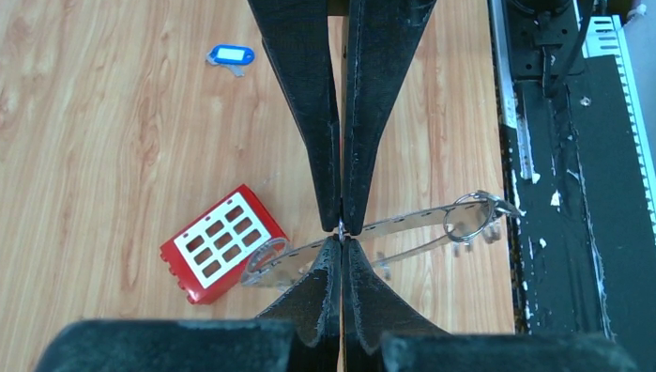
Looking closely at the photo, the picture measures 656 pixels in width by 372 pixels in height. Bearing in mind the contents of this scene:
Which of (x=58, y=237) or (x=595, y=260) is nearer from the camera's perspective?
(x=595, y=260)

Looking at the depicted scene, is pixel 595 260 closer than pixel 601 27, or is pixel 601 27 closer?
pixel 595 260

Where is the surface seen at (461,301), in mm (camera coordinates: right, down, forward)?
(118, 102, 351)

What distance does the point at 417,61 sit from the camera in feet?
1.418

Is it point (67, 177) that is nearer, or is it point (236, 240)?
point (236, 240)

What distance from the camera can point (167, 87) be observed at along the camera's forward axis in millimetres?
463

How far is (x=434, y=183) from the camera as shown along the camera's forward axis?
1.272 ft

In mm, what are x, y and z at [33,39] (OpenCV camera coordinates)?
(-359, -178, 512)

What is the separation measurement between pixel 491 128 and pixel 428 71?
0.089m

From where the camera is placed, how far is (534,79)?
1.338ft

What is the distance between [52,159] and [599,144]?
0.566m

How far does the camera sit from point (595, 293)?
0.337 meters

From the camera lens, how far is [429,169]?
1.290 ft

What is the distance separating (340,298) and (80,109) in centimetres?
48.4

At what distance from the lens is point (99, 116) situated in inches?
18.24

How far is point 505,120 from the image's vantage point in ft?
1.315

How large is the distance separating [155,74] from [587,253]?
482 millimetres

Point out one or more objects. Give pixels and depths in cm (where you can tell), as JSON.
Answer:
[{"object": "wooden bench", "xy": [53, 138], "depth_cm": 46.3}, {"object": "thin grey metal keyring", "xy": [404, 217]}]
